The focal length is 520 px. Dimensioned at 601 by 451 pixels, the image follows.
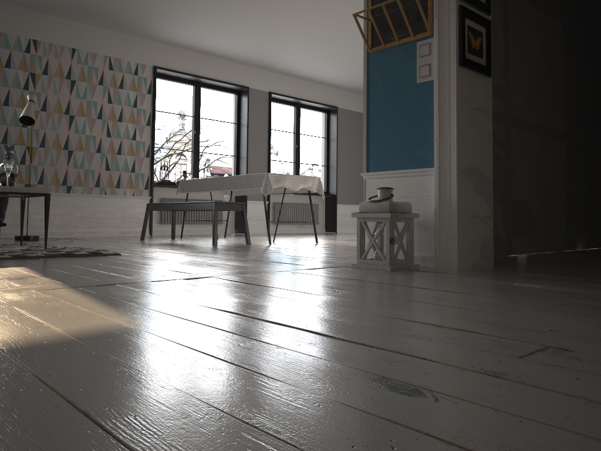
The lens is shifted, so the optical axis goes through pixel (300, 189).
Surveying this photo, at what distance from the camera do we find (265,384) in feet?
2.92

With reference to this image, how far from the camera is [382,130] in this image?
3.40m

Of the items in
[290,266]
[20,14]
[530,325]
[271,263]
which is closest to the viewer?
[530,325]

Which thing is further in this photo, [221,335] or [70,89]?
[70,89]

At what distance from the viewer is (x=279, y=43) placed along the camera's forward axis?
8.05 meters

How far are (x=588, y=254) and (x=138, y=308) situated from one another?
13.9 feet

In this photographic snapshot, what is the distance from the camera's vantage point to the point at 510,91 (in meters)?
4.40

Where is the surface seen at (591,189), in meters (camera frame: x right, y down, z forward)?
(3.16, -0.01, 5.63)

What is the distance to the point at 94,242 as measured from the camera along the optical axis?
564cm

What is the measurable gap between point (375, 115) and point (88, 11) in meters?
5.13

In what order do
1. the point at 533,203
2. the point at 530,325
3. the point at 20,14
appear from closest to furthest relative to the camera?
the point at 530,325 → the point at 533,203 → the point at 20,14

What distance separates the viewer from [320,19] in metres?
7.08

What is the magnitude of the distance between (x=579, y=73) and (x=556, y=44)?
2.07 feet

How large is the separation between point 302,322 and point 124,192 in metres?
6.79

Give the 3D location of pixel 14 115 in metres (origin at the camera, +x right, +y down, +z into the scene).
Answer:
(-3.69, -0.96, 6.71)

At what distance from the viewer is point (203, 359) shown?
1.05m

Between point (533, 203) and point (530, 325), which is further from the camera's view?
point (533, 203)

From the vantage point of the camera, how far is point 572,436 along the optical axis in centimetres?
69

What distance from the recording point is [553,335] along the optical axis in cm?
129

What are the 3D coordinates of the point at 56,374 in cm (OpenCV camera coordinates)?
(-44, 33, 93)

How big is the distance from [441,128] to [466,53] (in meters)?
0.47

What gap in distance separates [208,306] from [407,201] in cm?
186
